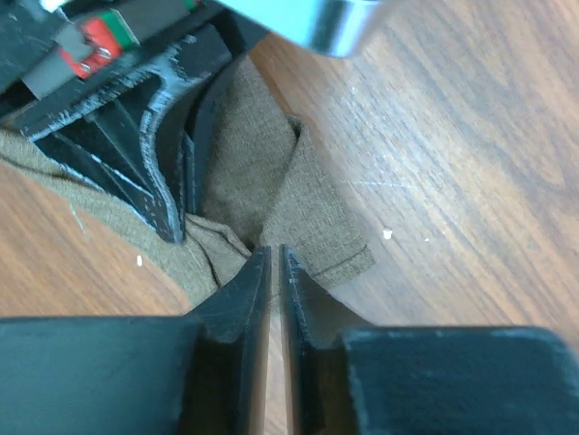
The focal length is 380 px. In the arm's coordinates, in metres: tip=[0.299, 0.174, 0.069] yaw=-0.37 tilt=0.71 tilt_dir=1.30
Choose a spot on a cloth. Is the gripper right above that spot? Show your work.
Cloth: pixel (270, 193)
Going straight down, the gripper lands at: (280, 229)
Error right in the picture ≈ -0.006 m
Error up in the picture ≈ 0.017 m
Picture right, in the arm's axes = (cos(yaw), sin(yaw)) = (cos(-0.37), sin(-0.37)) = (0.932, -0.362)
Picture up, in the arm's axes = (-sin(yaw), cos(yaw)) = (0.362, 0.932)
Move = error right * picture right + error up * picture up = -0.006 * (0.932, -0.362) + 0.017 * (0.362, 0.932) = (0.001, 0.018) m
Goal = tip + move = (0.299, 0.174) + (0.001, 0.018) = (0.300, 0.192) m
Distance to move = sqrt(0.001^2 + 0.018^2) = 0.018 m
Lined up (within 0.02 m)? 0.018 < 0.02, so yes
